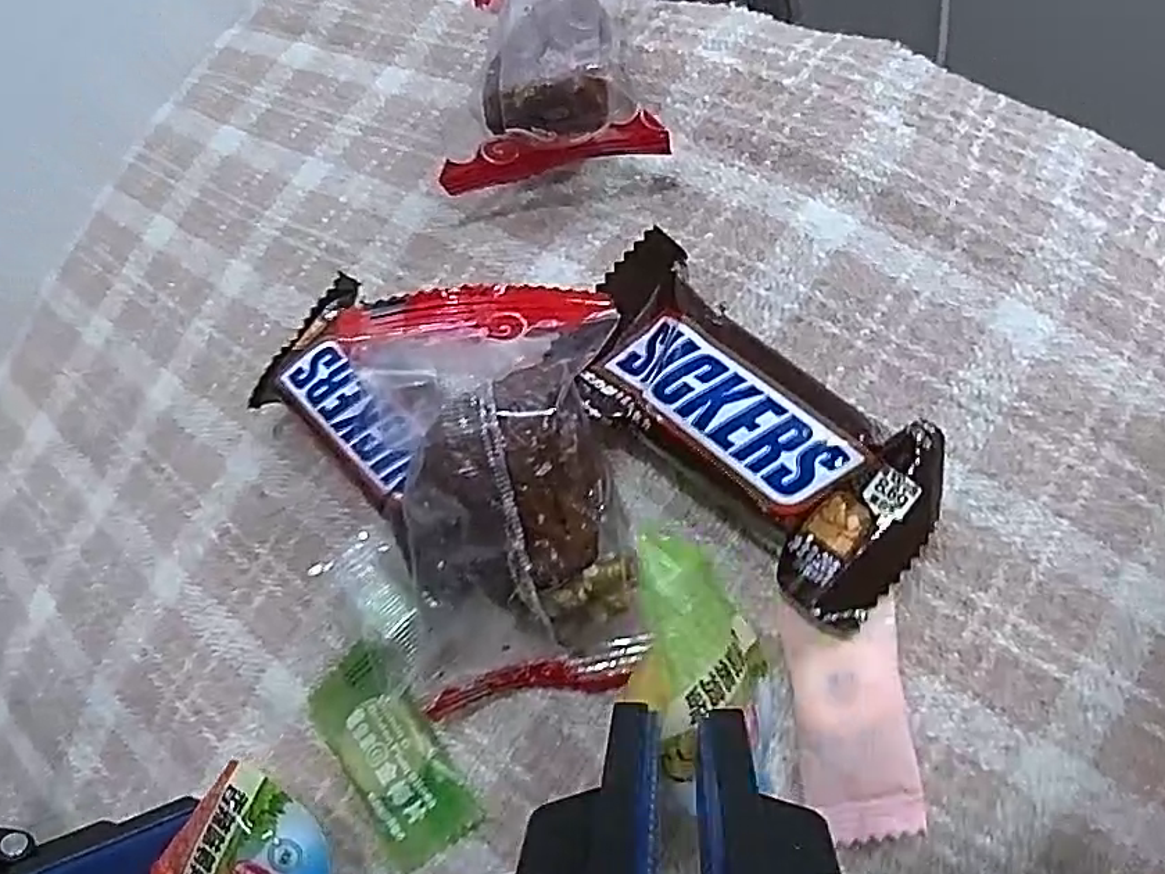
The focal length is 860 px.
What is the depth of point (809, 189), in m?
0.18
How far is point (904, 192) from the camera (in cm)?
17.6
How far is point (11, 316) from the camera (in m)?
0.26
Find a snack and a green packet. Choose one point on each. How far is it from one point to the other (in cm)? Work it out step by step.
Snack: at (855, 494), depth ≈ 15.2 cm
Green packet: at (384, 744), depth ≈ 16.8 cm
Offset across the image ≈ 10.6 cm
Depth offset = 16.8 − 15.2 = 1.6 cm
Total distance = √(offset across the image² + depth offset²) = √(10.6² + 1.6²) = 10.7 cm
